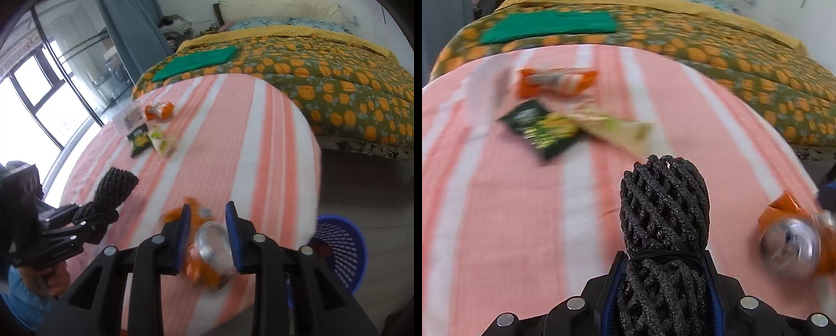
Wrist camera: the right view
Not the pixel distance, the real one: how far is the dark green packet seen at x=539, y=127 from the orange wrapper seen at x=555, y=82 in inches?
Around 3.4 inches
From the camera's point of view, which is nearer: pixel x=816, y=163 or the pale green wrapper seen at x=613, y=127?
The pale green wrapper seen at x=613, y=127
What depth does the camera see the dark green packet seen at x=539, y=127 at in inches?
Around 8.5 inches
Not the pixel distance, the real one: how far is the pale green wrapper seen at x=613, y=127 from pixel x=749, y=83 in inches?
Around 19.0 inches
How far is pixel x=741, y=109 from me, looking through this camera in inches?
Around 13.3 inches
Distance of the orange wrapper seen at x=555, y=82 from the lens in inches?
Around 10.7 inches
